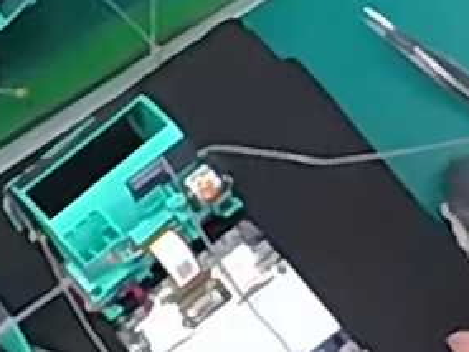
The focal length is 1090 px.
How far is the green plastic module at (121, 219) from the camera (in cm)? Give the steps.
Edge pixels: (28, 241), (176, 123)
True size ≈ 7.1 cm
Size in pixels = √((176 - 28)² + (241 - 123)²) = 189 px
Depth = focal length × true size / size in pixels = 1090 × 7.1 / 189 = 40.9 cm
